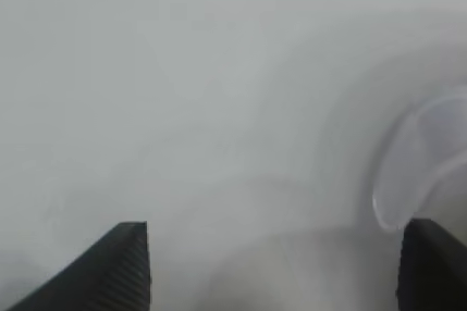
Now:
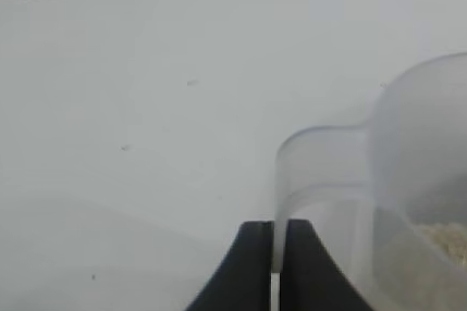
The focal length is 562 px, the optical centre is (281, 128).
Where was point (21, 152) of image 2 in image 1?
[14, 35]
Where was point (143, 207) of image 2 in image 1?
[139, 92]
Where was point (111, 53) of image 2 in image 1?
out of view
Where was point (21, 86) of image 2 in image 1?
out of view
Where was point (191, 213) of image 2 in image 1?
[189, 101]
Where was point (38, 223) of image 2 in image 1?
[30, 100]
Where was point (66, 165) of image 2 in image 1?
[61, 50]
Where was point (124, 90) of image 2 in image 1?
out of view
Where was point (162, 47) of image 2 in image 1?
out of view
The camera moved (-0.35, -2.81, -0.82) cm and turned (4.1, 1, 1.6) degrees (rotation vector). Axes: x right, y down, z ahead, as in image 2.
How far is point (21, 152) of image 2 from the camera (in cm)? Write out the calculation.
Same point in image 1: (14, 35)
Lens distortion: small
Without the rotation = (14, 35) rotated by (-4.1, -1, -1.6) degrees = (2, 83)
Shift in y = 83 - 152 = -69 px
Pixels from centre = 83 - 128 = -45 px
Depth = (focal length * move down - pixels from centre * move ahead) / shift = (562 * (-2.81) - (-45) * (-0.82)) / (-69) = (-1579.22 - 36.9) / (-69) = -1616.12 / (-69) = 23.4 cm
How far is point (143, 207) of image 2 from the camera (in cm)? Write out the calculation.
Same point in image 1: (139, 92)
Lens distortion: small
Without the rotation = (139, 92) rotated by (-4.1, -1, -1.6) degrees = (128, 136)
Shift in y = 136 - 207 = -71 px
Pixels from centre = 136 - 128 = 8 px
Depth = (focal length * move down - pixels from centre * move ahead) / shift = (562 * (-2.81) - 8 * (-0.82)) / (-71) = (-1579.22 - (-6.56)) / (-71) = -1572.66 / (-71) = 22.2 cm
